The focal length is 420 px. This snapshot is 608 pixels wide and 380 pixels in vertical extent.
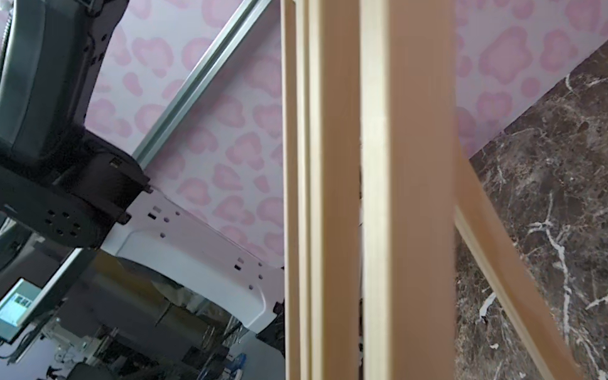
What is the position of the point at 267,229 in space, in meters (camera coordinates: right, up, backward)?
(-0.065, -0.077, -0.920)

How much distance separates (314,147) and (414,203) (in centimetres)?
5.5

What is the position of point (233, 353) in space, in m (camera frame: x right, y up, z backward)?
(-0.146, -0.348, -1.020)

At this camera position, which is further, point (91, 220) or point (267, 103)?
point (267, 103)

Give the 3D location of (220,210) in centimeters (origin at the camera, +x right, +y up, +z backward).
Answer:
(-15.7, -3.8, -91.7)

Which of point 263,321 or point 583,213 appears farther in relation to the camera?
point 263,321

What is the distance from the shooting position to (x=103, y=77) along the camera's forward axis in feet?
2.67

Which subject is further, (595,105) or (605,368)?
(595,105)

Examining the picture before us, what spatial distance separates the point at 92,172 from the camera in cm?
49.3

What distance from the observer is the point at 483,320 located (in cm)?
42.9

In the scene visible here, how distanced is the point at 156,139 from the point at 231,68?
0.18m

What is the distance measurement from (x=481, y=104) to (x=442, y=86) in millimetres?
702

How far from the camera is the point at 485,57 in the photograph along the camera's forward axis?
650mm

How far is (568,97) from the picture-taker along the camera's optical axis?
1.725 ft

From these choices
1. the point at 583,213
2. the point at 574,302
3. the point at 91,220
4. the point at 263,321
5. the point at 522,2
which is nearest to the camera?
the point at 574,302

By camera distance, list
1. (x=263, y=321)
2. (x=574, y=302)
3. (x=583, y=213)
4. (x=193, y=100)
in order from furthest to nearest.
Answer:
1. (x=193, y=100)
2. (x=263, y=321)
3. (x=583, y=213)
4. (x=574, y=302)

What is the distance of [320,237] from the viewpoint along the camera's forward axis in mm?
115

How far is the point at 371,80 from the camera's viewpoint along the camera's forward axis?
0.212 ft

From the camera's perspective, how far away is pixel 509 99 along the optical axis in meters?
0.67

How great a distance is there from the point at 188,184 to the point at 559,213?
0.69 m

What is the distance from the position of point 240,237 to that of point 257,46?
0.39 meters

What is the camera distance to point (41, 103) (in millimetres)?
417

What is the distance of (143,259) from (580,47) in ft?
2.24
